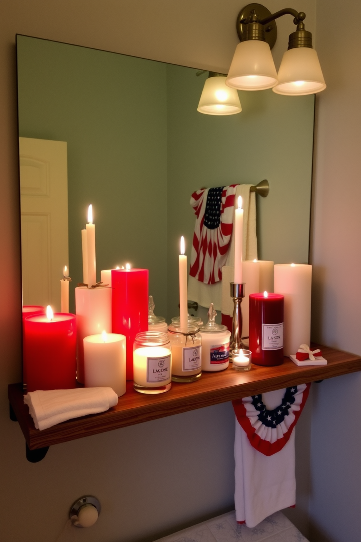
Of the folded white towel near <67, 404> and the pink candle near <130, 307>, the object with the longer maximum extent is the pink candle.
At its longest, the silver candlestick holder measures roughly 16 cm.
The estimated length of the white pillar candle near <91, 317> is 18 cm.
